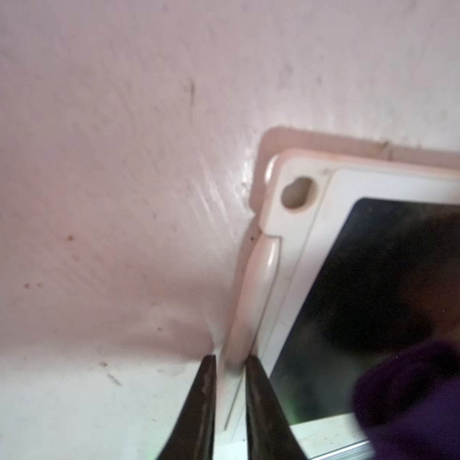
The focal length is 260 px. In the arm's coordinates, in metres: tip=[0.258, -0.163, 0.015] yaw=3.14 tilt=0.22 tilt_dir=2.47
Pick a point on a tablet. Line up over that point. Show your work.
Tablet: pixel (298, 239)
Spot straight below the gripper: (226, 370)
Offset right in the picture ~ 0.020 m
Offset up in the picture ~ 0.054 m
Picture right, in the arm's axes = (cos(yaw), sin(yaw)) = (cos(3.14), sin(3.14)) = (-1.000, 0.002)
Picture up, in the arm's axes = (-sin(yaw), cos(yaw)) = (-0.002, -1.000)
Move = offset right * picture right + offset up * picture up = 0.020 * (-1.000, 0.002) + 0.054 * (-0.002, -1.000) = (-0.020, -0.054) m
Goal = tip + move = (0.258, -0.163) + (-0.020, -0.054) = (0.238, -0.217) m
Distance to move = sqrt((-0.020)**2 + (-0.054)**2) = 0.058 m
Lined up already (within 0.02 m)? 0.058 >= 0.02, so no
